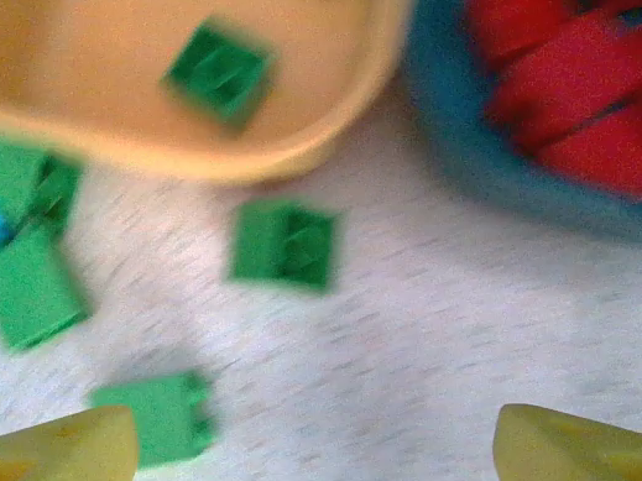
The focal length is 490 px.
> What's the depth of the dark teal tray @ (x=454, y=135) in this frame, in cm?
Around 13.9 centimetres.
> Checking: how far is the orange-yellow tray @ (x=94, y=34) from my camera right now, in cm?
It's about 21.3 centimetres away.
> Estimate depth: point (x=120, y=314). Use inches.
Approximately 7.7 inches.
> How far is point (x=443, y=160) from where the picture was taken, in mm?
Maybe 185 millimetres.
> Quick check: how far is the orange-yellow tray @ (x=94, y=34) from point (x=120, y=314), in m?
~0.125 metres
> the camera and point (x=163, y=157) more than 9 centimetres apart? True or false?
True
